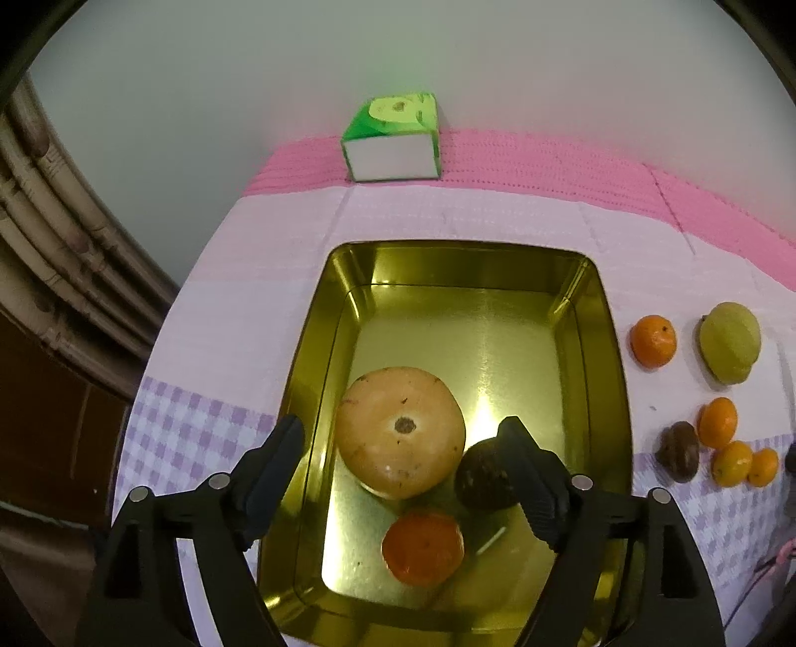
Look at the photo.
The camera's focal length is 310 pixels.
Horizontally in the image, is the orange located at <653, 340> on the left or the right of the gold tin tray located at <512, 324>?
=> right
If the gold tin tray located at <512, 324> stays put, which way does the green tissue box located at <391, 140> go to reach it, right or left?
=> right
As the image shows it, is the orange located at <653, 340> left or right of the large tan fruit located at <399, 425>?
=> right
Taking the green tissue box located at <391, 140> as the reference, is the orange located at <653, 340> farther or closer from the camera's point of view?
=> closer
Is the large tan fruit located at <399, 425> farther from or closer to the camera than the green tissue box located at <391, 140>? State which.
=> closer
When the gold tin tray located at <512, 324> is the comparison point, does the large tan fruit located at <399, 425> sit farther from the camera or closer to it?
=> closer
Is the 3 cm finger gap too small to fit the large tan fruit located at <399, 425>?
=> yes
